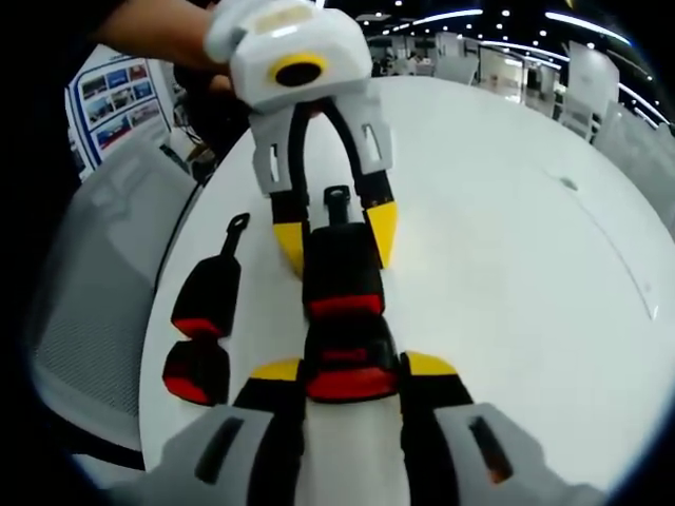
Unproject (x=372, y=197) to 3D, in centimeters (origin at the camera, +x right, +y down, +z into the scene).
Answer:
(1.8, -4.0, 14.2)

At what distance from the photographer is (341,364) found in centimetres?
10.0

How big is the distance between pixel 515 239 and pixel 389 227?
5.08 inches

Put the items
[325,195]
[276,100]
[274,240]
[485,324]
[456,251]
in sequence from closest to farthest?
[276,100]
[485,324]
[456,251]
[274,240]
[325,195]

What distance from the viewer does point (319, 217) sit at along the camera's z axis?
8.71 inches

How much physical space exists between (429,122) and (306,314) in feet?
1.45

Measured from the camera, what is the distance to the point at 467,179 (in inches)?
9.06

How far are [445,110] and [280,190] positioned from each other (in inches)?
21.46

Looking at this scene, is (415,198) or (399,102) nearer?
(415,198)

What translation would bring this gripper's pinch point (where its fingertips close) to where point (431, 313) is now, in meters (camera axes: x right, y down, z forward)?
(0.054, -0.024, 0.014)

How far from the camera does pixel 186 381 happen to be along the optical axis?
0.327 feet

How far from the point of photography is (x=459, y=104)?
48.5 cm

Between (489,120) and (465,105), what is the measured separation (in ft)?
0.50

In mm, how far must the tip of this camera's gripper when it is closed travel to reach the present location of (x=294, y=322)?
51

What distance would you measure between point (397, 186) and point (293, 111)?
0.498 feet

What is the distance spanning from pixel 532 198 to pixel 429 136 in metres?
0.21

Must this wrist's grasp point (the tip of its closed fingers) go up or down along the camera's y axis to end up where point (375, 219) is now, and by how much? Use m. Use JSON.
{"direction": "up", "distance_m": 0.088}

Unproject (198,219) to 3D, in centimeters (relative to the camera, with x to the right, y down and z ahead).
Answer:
(-21.8, -5.7, 27.5)

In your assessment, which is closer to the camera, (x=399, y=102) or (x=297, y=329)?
(x=297, y=329)

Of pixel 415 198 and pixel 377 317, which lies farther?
pixel 415 198

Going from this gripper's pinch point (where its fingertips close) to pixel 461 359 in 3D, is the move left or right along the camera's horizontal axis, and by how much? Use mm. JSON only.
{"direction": "right", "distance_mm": 68}

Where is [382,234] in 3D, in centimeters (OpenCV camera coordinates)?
(2.5, -1.6, 15.2)

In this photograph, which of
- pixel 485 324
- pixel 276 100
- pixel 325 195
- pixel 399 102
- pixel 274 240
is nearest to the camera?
pixel 276 100

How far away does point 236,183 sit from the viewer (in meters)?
0.32

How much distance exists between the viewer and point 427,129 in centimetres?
35.0

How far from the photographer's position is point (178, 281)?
0.658ft

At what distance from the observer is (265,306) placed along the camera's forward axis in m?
0.16
